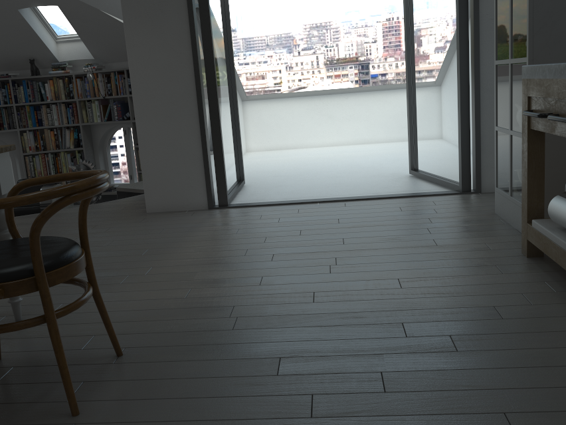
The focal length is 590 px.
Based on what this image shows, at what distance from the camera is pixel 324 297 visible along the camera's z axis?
270 cm

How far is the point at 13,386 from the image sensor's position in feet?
6.85

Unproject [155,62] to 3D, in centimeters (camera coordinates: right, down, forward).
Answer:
(-101, -119, 461)

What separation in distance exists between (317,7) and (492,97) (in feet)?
56.5

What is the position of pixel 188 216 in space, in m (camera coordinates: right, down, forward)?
(-0.74, 0.03, 4.63)

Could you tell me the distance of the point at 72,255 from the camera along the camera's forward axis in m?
1.95

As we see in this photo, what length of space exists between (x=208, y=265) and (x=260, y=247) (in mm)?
404

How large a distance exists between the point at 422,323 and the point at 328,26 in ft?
64.0

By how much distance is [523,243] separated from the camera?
10.1 feet

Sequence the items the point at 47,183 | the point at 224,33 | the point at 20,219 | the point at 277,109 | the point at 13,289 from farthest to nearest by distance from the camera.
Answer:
1. the point at 224,33
2. the point at 277,109
3. the point at 20,219
4. the point at 47,183
5. the point at 13,289

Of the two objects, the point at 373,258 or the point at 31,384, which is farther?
the point at 373,258

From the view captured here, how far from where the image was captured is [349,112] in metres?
8.45

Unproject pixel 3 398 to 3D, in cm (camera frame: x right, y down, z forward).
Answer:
(-95, 63, 201)

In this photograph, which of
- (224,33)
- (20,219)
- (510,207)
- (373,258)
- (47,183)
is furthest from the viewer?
(224,33)

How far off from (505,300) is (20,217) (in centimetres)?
417

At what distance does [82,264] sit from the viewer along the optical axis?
6.55 feet

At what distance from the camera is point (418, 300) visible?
8.48 ft

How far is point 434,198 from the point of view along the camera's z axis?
15.0 feet

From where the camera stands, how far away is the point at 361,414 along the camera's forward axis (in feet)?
5.76

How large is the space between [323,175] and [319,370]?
13.7 feet

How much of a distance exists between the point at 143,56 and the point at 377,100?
451cm

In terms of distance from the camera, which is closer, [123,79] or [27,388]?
[27,388]
